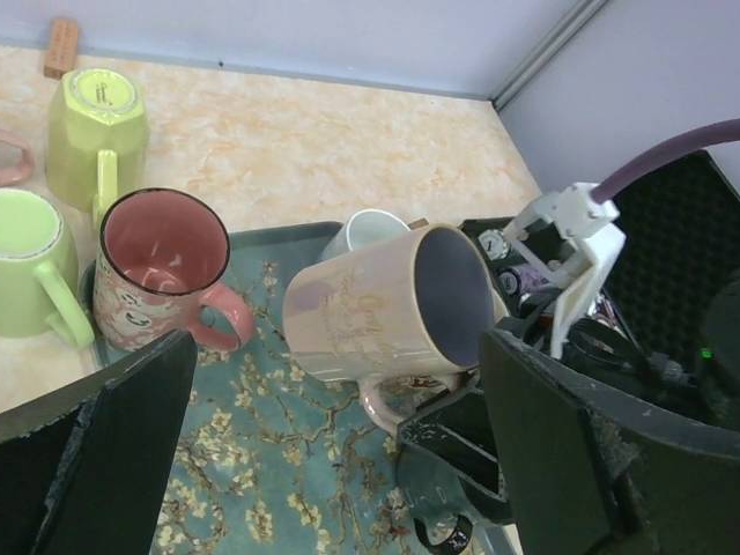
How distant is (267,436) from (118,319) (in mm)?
160

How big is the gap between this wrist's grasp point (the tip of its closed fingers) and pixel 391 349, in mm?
133

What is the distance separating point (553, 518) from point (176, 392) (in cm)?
9.4

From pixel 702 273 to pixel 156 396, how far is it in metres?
0.76

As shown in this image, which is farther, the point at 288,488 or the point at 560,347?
the point at 288,488

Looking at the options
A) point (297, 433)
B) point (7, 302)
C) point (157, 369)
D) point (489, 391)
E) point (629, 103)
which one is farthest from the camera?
point (629, 103)

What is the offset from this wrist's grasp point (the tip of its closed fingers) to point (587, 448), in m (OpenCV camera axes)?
(0.048, 0.010, -0.060)

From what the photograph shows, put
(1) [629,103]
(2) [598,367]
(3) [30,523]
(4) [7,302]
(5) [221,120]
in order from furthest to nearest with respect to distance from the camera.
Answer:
(1) [629,103], (5) [221,120], (4) [7,302], (2) [598,367], (3) [30,523]

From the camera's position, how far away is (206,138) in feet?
1.81

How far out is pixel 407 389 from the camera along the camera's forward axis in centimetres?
34.2

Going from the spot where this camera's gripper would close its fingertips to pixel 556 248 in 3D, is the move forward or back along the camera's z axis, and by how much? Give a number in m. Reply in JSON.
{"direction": "forward", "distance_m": 0.086}

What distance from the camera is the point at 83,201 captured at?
42.9cm

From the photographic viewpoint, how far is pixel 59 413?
0.08 meters

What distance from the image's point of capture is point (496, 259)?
2.039ft

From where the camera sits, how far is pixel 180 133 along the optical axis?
0.54 m

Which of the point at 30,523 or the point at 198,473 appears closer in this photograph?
the point at 30,523

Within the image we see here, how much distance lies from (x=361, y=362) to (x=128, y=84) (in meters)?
0.30

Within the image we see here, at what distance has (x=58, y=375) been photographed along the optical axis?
1.210 ft

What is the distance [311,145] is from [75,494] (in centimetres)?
59.2

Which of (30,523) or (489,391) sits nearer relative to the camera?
(30,523)

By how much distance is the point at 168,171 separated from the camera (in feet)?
1.66

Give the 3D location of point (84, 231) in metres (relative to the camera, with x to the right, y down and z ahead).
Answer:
(-0.258, -0.041, 0.432)

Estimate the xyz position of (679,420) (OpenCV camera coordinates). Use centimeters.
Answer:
(5.2, 2.4, 8.8)

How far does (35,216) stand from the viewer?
316mm

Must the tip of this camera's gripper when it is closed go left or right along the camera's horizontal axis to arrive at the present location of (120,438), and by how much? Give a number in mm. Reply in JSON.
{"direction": "left", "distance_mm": 39}

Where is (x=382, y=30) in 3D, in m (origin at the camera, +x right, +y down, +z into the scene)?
(0.016, -0.348, 0.705)

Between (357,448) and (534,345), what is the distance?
267 mm
